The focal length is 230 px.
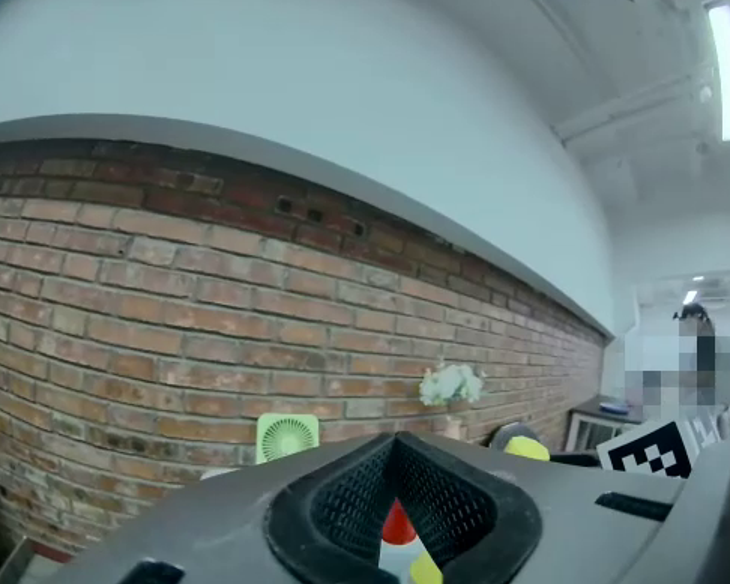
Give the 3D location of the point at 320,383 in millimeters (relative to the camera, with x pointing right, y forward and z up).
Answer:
(-107, 505, -212)

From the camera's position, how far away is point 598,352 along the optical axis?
1.575 meters

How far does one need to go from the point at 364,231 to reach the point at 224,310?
387mm

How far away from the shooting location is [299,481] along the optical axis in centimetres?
6.0

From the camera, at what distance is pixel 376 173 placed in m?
0.478

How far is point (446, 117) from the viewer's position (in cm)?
61.6

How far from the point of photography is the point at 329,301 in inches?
21.52

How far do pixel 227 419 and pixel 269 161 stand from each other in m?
0.557

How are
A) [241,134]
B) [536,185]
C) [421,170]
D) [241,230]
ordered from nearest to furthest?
[241,134], [241,230], [421,170], [536,185]

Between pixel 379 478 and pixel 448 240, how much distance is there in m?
0.696

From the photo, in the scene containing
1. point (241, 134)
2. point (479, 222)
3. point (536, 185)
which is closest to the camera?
point (241, 134)

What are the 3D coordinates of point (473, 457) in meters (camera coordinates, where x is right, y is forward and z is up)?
(0.042, 0.069, -0.064)

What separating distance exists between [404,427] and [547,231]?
3.282 ft

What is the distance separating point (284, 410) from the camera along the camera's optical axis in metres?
0.461

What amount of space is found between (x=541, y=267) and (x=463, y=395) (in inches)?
25.01

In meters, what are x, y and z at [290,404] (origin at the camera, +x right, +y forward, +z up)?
(-0.173, 0.469, -0.250)

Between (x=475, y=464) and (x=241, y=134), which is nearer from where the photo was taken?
(x=475, y=464)

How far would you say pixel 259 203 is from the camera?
0.507 meters

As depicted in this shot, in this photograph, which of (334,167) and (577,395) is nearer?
(334,167)

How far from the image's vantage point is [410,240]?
0.672 metres

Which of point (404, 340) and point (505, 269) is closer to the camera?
point (404, 340)

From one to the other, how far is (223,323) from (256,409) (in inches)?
7.71

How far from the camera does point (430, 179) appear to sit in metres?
0.543
